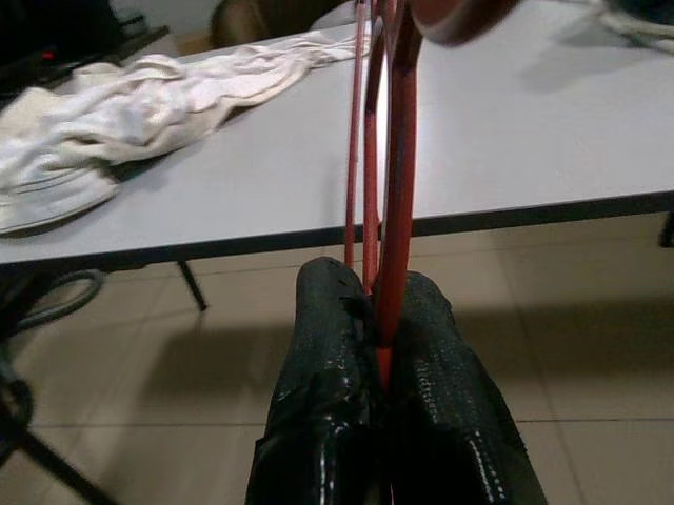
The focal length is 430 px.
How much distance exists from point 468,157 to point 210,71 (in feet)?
1.327

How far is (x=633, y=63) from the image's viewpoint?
0.400 metres

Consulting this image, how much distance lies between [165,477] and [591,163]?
3.136 ft

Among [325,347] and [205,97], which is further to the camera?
[205,97]

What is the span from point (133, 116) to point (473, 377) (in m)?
0.449

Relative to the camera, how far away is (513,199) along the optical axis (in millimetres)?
267

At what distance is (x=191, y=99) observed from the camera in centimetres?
48.1

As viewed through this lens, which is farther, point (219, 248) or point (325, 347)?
point (219, 248)

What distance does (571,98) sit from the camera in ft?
1.205

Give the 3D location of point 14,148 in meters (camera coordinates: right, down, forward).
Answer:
(-0.285, -0.087, 0.370)

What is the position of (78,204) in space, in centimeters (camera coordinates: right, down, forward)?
(-22.6, -3.8, 36.6)

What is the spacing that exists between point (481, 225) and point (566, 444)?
0.772 m

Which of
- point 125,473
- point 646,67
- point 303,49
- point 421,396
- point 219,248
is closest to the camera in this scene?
point 421,396

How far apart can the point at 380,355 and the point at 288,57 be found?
61.9 centimetres

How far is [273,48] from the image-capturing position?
26.20 inches

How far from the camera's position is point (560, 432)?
2.776ft

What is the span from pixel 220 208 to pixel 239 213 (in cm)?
2.2

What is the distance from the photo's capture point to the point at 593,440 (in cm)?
82.9

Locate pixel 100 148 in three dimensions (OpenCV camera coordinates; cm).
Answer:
(-21.5, -9.0, 38.0)

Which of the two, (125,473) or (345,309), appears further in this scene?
(125,473)

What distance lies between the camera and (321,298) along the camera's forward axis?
75mm

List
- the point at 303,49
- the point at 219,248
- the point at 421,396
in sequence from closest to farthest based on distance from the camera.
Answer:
the point at 421,396 < the point at 219,248 < the point at 303,49

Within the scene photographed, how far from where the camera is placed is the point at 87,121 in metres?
0.404
